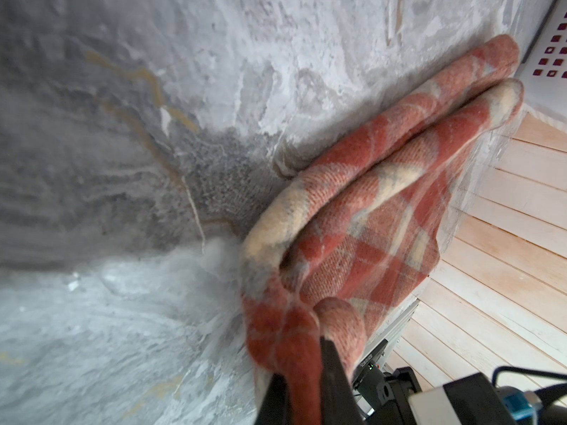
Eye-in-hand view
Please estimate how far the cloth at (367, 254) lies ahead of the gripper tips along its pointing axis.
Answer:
about 7.9cm
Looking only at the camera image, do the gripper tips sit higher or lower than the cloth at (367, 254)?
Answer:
lower
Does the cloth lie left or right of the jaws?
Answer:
right
